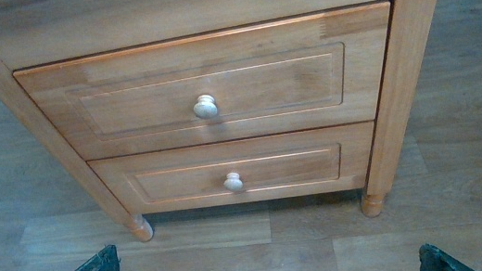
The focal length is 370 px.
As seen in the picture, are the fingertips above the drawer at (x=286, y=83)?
No.
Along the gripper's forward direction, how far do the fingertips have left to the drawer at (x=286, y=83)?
About 29.2cm.
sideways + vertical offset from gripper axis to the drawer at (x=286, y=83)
Right by 4.6cm, down by 4.1cm.
